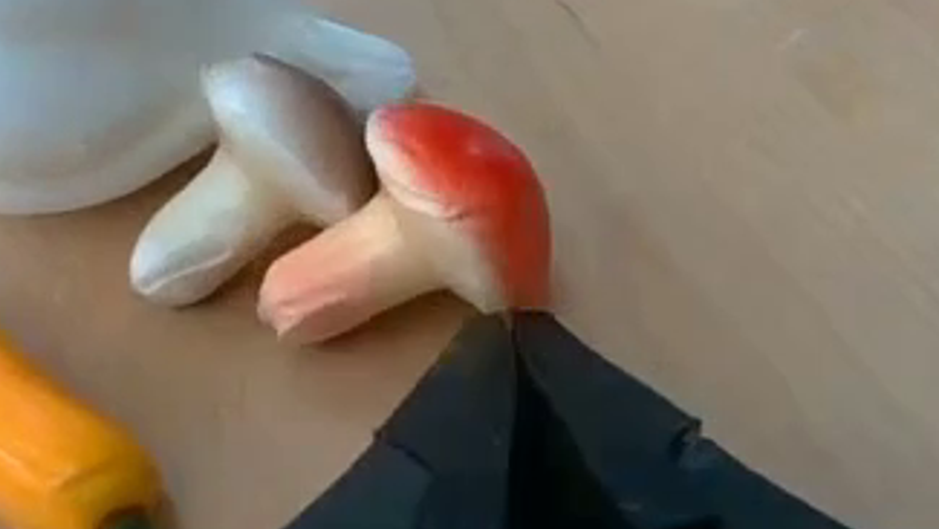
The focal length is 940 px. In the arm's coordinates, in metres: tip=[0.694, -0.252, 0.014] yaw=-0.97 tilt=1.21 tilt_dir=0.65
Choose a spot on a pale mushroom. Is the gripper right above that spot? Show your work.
Pale mushroom: at (238, 180)
Going straight down, the gripper lands at: (510, 375)
Offset right in the image: about -0.030 m
Offset up in the image: about 0.018 m
Image right, in the arm's axes = (cos(yaw), sin(yaw)) = (cos(-0.97), sin(-0.97)) = (0.565, -0.825)
Image up, in the arm's axes = (-sin(yaw), cos(yaw)) = (0.825, 0.565)
Move = offset right * image right + offset up * image up = -0.030 * (0.565, -0.825) + 0.018 * (0.825, 0.565) = (-0.002, 0.035) m
New position = tip + move = (0.694, -0.252) + (-0.002, 0.035) = (0.692, -0.217) m
Distance to move = sqrt((-0.002)^2 + 0.035^2) = 0.035 m
Lined up (within 0.02 m)? 0.035 >= 0.02, so no
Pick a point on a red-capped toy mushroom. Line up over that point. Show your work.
Red-capped toy mushroom: at (414, 232)
Going straight down, the gripper lands at: (510, 375)
Offset right in the image: about -0.008 m
Offset up in the image: about 0.006 m
Image right, in the arm's axes = (cos(yaw), sin(yaw)) = (cos(-0.97), sin(-0.97)) = (0.565, -0.825)
Image up, in the arm's axes = (-sin(yaw), cos(yaw)) = (0.825, 0.565)
Move = offset right * image right + offset up * image up = -0.008 * (0.565, -0.825) + 0.006 * (0.825, 0.565) = (0.000, 0.010) m
New position = tip + move = (0.694, -0.252) + (0.000, 0.010) = (0.694, -0.242) m
Distance to move = sqrt(0.000^2 + 0.010^2) = 0.010 m
Lined up before moving (within 0.02 m)? 0.010 < 0.02, so yes
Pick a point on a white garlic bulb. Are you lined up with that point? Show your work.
White garlic bulb: at (41, 24)
Going straight down, the gripper lands at: (510, 375)
Offset right in the image: about -0.052 m
Offset up in the image: about 0.030 m
Image right, in the arm's axes = (cos(yaw), sin(yaw)) = (cos(-0.97), sin(-0.97)) = (0.565, -0.825)
Image up, in the arm's axes = (-sin(yaw), cos(yaw)) = (0.825, 0.565)
Move = offset right * image right + offset up * image up = -0.052 * (0.565, -0.825) + 0.030 * (0.825, 0.565) = (-0.005, 0.060) m
New position = tip + move = (0.694, -0.252) + (-0.005, 0.060) = (0.689, -0.192) m
Distance to move = sqrt((-0.005)^2 + 0.060^2) = 0.060 m
Lined up (within 0.02 m)? 0.060 >= 0.02, so no
